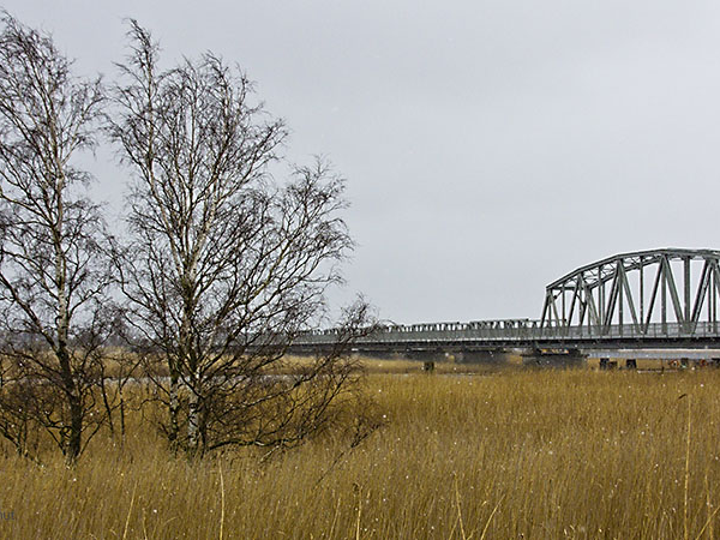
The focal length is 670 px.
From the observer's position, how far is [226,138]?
9.65 meters

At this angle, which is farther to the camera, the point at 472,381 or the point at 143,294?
the point at 472,381

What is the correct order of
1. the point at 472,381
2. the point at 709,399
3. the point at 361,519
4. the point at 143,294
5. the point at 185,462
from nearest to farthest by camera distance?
the point at 361,519 → the point at 185,462 → the point at 143,294 → the point at 709,399 → the point at 472,381

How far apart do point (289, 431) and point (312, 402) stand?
102cm

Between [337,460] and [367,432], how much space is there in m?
4.30

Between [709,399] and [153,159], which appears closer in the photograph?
[153,159]

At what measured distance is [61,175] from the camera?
958 centimetres

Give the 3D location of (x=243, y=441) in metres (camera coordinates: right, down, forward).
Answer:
(-1.52, 2.22, 8.81)

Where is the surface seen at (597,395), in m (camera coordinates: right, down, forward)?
(5.17, 2.73, 14.57)

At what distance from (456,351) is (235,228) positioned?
196 ft

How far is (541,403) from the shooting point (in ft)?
44.7

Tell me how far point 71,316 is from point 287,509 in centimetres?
604

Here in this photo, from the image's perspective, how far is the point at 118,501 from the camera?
15.3 feet

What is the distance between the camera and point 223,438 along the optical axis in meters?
8.88

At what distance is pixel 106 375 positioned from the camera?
913 centimetres

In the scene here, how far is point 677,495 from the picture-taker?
16.1 ft

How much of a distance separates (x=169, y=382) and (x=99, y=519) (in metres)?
5.05

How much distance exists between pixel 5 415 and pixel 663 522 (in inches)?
345

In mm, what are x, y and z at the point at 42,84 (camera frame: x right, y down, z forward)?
(-4519, -2641, 9751)

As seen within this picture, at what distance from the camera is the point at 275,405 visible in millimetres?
10856

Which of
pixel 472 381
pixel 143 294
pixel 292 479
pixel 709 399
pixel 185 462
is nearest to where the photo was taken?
pixel 292 479

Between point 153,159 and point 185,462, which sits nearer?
point 185,462

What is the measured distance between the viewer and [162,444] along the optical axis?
9103 millimetres
